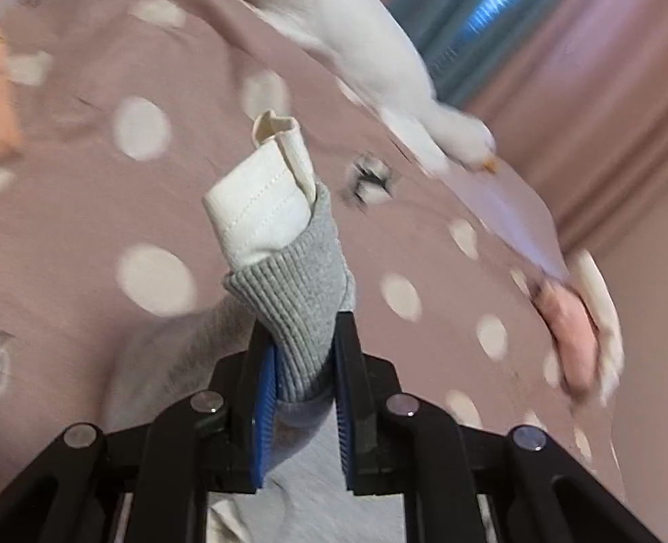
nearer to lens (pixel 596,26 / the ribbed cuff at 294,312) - The ribbed cuff at 294,312.
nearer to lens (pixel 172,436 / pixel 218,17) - Pixel 172,436.
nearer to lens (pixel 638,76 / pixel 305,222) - Pixel 305,222.
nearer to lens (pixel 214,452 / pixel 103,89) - Pixel 214,452.
